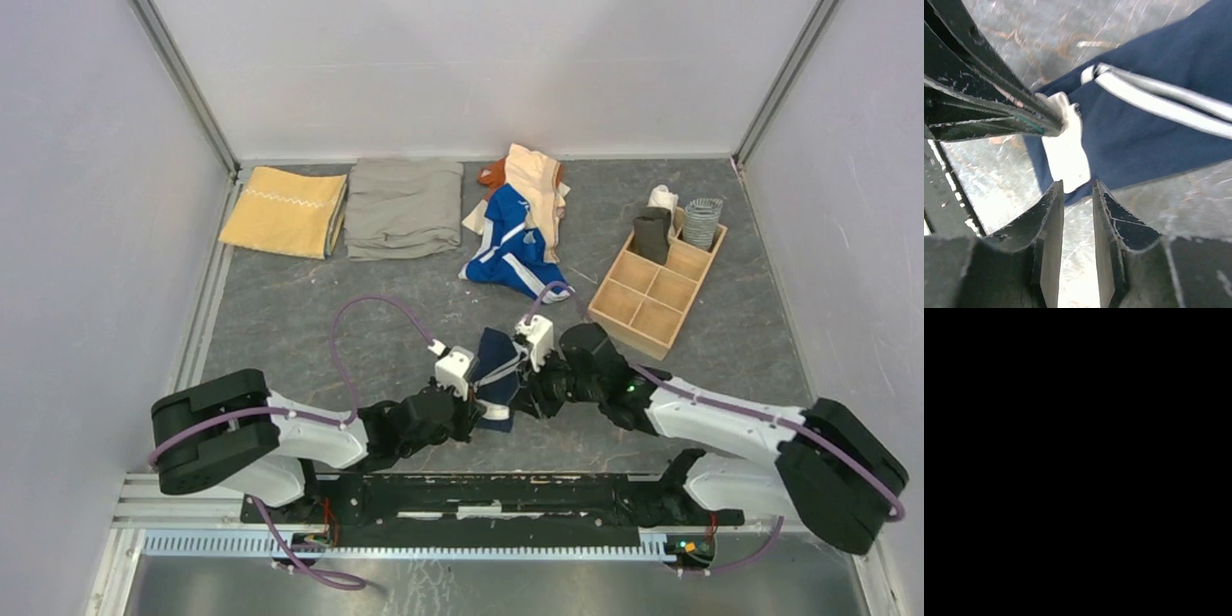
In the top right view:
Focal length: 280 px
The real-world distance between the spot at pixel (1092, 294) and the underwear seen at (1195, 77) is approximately 16.3cm.
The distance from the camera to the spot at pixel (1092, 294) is 19.6cm.
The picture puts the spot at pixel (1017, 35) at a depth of 22.4cm.
